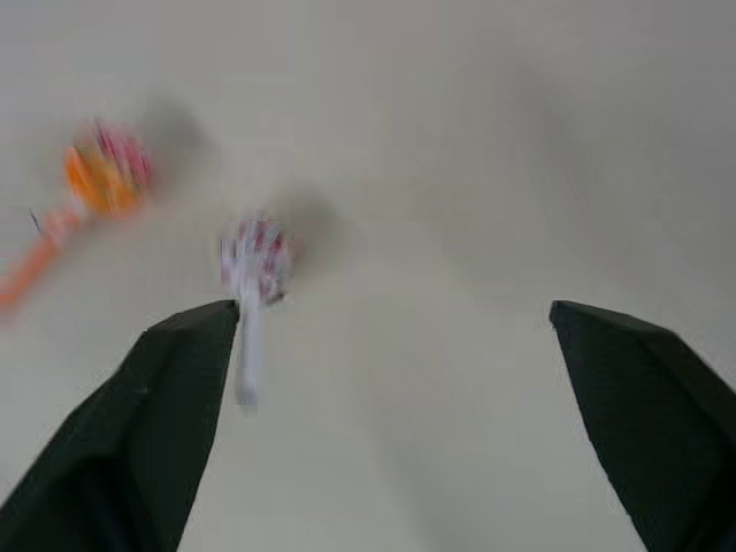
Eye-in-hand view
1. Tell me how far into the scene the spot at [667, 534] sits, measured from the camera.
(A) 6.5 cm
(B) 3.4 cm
A
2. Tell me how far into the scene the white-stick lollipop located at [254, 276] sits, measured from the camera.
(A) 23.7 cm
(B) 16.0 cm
B
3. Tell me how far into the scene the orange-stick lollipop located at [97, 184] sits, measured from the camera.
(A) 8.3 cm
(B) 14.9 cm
B
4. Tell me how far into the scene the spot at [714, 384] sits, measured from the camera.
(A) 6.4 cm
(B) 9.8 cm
A
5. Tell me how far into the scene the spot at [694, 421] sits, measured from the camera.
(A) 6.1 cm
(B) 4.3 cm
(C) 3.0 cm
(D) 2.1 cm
A
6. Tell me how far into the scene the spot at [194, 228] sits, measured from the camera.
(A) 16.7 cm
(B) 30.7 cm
A
